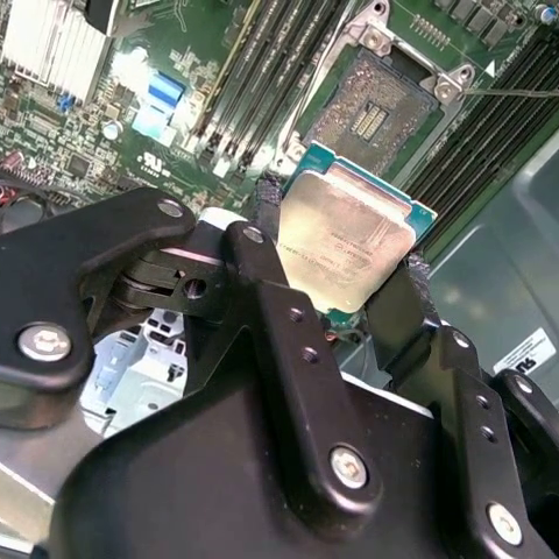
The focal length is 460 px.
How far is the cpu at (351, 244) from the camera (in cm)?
14.6
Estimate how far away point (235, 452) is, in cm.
6.4
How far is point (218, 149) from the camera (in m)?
0.263
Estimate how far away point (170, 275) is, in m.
0.100
